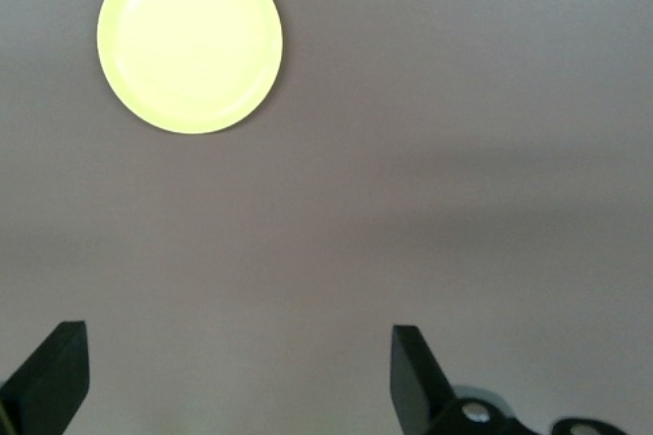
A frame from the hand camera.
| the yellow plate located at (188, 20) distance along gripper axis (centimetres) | 38 |
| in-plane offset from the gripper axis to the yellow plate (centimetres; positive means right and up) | -8, +15 |
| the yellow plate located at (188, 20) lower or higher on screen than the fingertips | higher |
